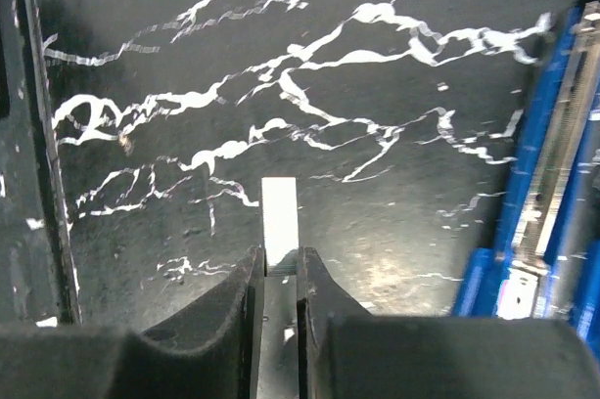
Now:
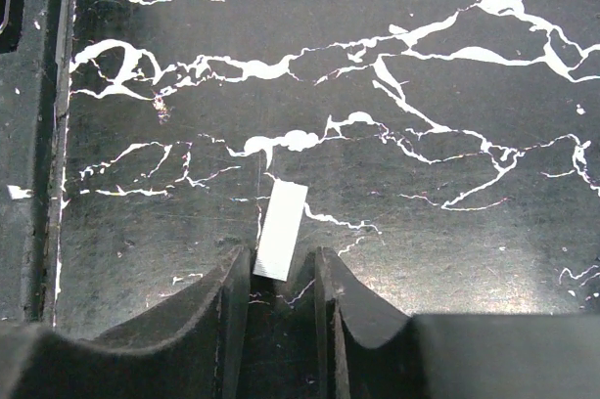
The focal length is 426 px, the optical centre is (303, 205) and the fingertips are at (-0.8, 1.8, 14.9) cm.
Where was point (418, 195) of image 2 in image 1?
[325, 174]
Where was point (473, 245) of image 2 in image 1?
[370, 205]
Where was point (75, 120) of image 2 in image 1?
[65, 163]
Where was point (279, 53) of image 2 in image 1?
[207, 83]
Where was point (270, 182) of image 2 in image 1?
[215, 184]
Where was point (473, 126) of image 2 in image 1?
[362, 114]
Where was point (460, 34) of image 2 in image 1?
[344, 42]
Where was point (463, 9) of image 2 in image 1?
[345, 20]
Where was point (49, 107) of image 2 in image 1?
[43, 155]
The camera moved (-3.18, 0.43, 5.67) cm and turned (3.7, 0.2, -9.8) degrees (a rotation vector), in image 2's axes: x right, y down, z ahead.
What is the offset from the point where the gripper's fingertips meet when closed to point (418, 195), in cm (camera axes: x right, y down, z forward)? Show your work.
In image 1: (325, 174)
Lens distortion: small
Without the rotation = (325, 174) rotated by (-3.7, -0.2, 9.8) degrees = (326, 205)
Disparity in x = 326 - 418 = -92 px
Pixels from centre = 326 - 303 = 23 px
Depth = (focal length * move right - pixels from centre * move ahead) / disparity = (426 * (-3.18) - 23 * 5.67) / (-92) = (-1354.68 - 130.41) / (-92) = -1485.09 / (-92) = 16.1 cm
Right of the camera = (x - centre x) * depth / focal length = (418 - 303) * 16.1 / 426 = 4.3 cm
Down from the camera = (y - centre y) * depth / focal length = (195 - 205) * 16.1 / 426 = -0.4 cm
From the fingertips = (right, down, depth) - fingertips = (4.3, -0.4, 16.1) - (-0.8, 1.8, 14.9) = (5.1, -2.2, 1.2) cm
Would the fingertips close on that exact spot? no
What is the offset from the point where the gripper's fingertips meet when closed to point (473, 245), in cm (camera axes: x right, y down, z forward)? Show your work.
In image 1: (370, 205)
Lens distortion: small
Without the rotation = (370, 205) rotated by (-3.7, -0.2, 9.8) degrees = (365, 244)
Disparity in x = 365 - 473 = -108 px
Pixels from centre = 365 - 303 = 62 px
Depth = (focal length * move right - pixels from centre * move ahead) / disparity = (426 * (-3.18) - 62 * 5.67) / (-108) = (-1354.68 - 351.54) / (-108) = -1706.22 / (-108) = 15.8 cm
Right of the camera = (x - centre x) * depth / focal length = (473 - 303) * 15.8 / 426 = 6.3 cm
Down from the camera = (y - centre y) * depth / focal length = (245 - 205) * 15.8 / 426 = 1.5 cm
From the fingertips = (right, down, depth) - fingertips = (6.3, 1.5, 15.8) - (-0.8, 1.8, 14.9) = (7.1, -0.3, 0.9) cm
Would the fingertips close on that exact spot? no
